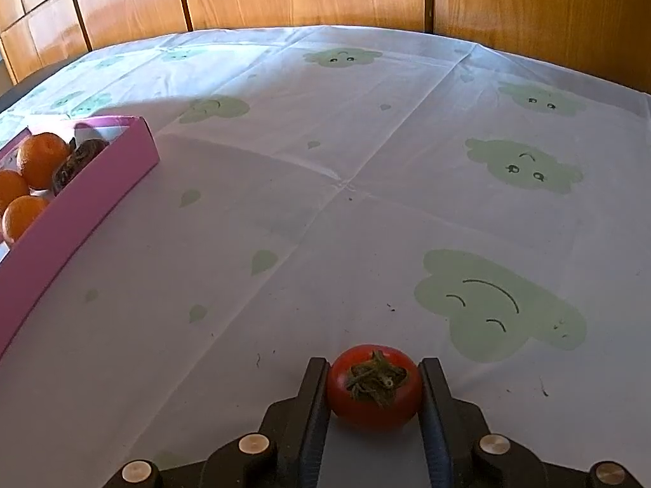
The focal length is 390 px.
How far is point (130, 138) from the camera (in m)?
0.18
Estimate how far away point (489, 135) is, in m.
0.22
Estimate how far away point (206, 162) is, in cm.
20.3
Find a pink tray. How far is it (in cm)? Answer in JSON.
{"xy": [55, 222], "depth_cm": 14.1}
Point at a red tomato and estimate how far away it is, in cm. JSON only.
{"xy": [373, 386], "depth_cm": 10.1}
